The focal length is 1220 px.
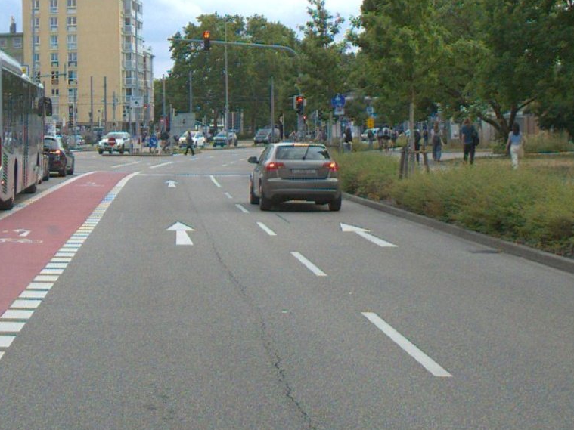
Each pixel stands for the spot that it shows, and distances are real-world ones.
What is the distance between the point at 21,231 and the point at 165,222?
134 inches

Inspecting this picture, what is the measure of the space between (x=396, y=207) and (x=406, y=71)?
368 cm

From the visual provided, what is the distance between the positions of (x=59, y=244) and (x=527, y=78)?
2503 centimetres

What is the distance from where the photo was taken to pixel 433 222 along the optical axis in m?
22.6

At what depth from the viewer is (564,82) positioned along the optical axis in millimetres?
43228

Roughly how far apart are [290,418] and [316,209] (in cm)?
1982

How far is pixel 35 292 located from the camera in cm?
1204

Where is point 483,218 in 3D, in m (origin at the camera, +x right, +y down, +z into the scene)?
(2.99, 0.03, 19.33)

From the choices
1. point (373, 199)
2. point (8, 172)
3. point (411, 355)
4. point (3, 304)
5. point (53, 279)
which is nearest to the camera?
point (411, 355)

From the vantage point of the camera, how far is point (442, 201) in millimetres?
22433

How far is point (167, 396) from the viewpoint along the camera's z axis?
7.36m

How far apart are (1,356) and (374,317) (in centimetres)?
361

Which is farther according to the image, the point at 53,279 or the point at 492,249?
the point at 492,249

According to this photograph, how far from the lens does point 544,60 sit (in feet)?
131

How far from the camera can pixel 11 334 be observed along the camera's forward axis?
9408 millimetres

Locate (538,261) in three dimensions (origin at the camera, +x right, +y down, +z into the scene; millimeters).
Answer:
(3139, 552, 16000)

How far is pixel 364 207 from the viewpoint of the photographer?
1098 inches

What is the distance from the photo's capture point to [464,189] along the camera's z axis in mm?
21283

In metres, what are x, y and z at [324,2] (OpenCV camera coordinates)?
(1.29, -7.00, 42.38)

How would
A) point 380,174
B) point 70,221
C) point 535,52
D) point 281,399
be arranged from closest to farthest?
point 281,399 → point 70,221 → point 380,174 → point 535,52

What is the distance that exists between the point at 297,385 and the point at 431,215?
51.7ft

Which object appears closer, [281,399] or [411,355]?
[281,399]

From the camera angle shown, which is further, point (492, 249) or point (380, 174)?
point (380, 174)
